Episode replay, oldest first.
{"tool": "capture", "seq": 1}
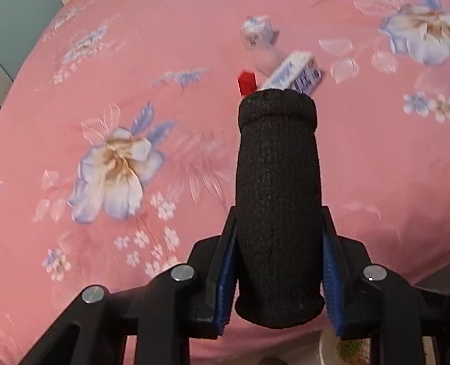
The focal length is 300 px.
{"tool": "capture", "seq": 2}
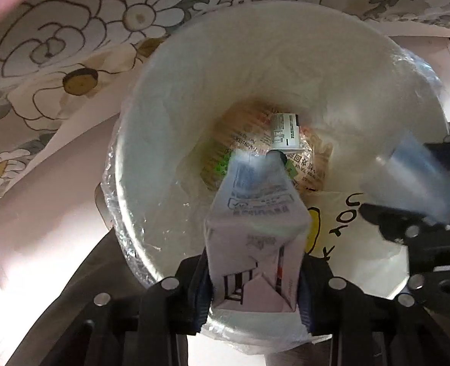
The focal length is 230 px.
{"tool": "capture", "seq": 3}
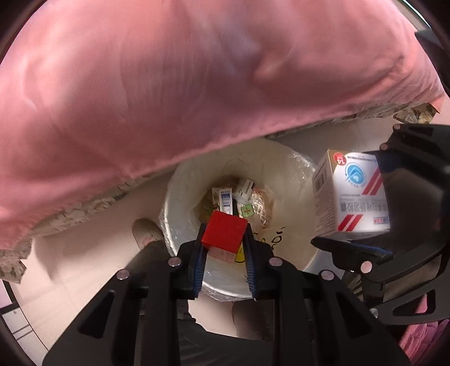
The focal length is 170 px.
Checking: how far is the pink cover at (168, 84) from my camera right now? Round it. 6 cm
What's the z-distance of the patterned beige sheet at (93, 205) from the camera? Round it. 19 cm
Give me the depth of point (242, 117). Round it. 11 cm
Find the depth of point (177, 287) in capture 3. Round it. 6 cm
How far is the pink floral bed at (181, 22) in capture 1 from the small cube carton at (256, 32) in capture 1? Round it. 31 cm
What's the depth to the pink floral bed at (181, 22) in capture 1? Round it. 70 cm
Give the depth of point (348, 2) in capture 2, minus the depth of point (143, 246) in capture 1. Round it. -28 cm
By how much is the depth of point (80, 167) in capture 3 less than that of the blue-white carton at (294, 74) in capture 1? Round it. 31 cm
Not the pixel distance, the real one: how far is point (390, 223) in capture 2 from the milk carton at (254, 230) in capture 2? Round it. 8 cm
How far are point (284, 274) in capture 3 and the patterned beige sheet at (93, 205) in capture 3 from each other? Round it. 26 cm
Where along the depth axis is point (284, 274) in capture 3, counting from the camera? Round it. 7 cm
